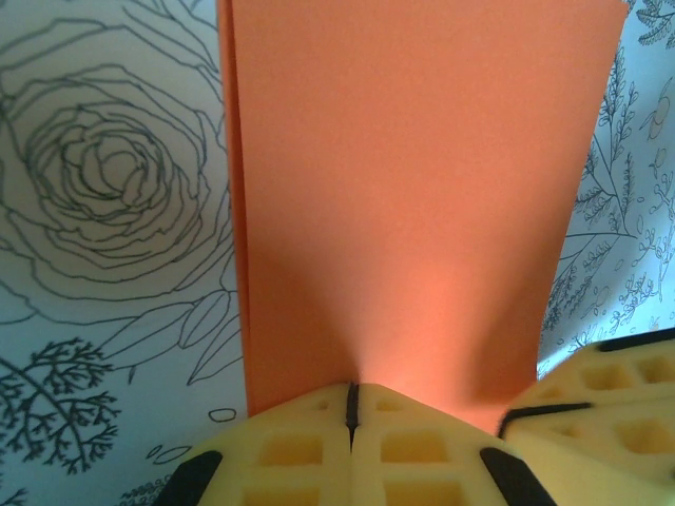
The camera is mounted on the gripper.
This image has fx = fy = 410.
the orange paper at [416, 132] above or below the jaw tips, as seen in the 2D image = above
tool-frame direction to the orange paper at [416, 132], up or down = up
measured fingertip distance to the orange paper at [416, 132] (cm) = 6.1
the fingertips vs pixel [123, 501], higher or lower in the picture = higher
